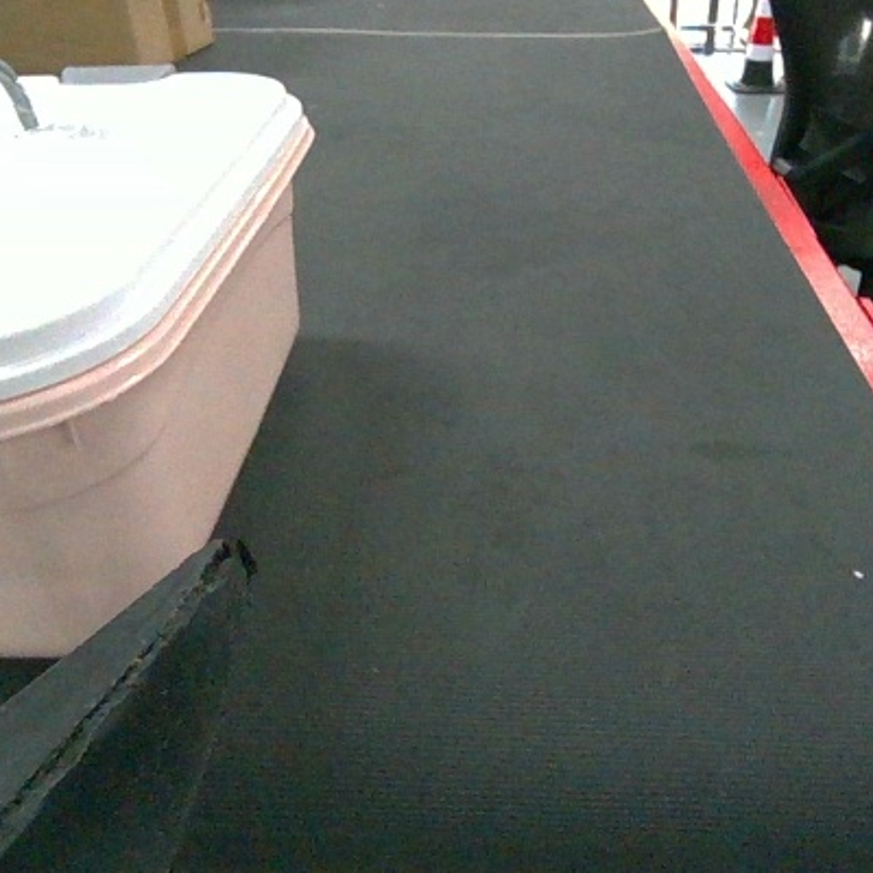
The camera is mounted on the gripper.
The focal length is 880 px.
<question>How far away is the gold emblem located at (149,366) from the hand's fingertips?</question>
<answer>Can't see any gold emblem.</answer>
<question>From the jaws, how far left or right is the box located at (46,459)?</question>
<answer>Left 159 mm.</answer>
